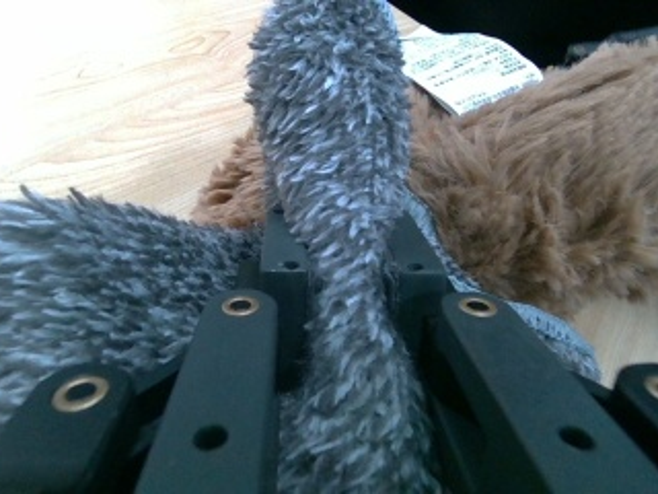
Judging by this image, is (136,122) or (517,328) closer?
(517,328)

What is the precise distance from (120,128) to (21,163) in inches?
2.20

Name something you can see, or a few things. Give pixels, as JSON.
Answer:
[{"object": "brown bear", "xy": [578, 186]}]

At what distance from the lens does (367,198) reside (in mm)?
97

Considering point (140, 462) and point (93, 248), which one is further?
point (93, 248)

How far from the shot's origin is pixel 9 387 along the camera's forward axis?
0.078 metres

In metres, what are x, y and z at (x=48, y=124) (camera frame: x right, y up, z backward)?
(-0.153, 0.067, -0.234)

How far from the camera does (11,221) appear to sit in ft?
0.281

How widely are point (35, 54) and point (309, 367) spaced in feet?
0.942

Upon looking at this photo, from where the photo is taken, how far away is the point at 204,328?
0.069 m

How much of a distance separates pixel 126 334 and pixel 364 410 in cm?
5.1

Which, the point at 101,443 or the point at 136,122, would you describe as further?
the point at 136,122

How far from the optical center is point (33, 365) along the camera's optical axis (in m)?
0.080

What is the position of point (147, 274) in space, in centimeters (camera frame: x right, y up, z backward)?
(-4.0, -0.6, -9.5)

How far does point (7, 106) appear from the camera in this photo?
23.2 centimetres

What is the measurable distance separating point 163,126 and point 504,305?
240 mm

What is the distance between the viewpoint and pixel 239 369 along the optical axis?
0.200ft

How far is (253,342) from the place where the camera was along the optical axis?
6.6 centimetres
